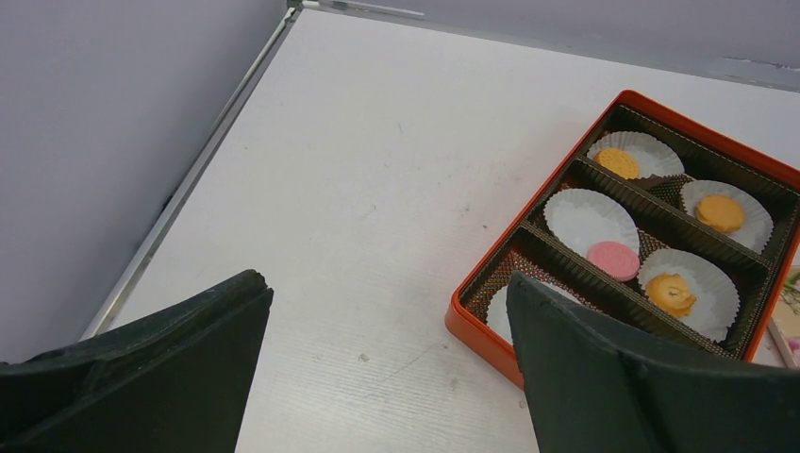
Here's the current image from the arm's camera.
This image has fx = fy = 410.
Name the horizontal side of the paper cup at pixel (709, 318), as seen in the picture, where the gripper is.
left
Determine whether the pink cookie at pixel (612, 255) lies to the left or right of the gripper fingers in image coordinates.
right
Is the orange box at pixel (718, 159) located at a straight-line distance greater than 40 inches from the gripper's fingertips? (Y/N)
N
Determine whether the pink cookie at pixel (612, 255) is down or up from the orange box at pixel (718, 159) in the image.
down
